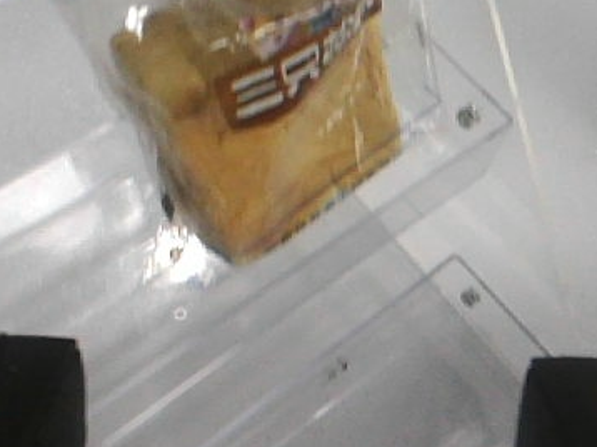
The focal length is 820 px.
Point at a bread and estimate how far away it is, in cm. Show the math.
Location: (250, 172)
Opposite edges: (157, 153), (381, 49)
Span in the image = √((381 − 157)² + (153 − 49)²) = 247 px
Physical span ≈ 7.5 cm
Distance = focal length × physical span ÷ span in the image = 820 × 7.5 ÷ 247 = 24.9 cm
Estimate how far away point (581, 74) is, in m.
0.459
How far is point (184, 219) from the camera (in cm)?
25.0
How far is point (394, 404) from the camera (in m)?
0.357
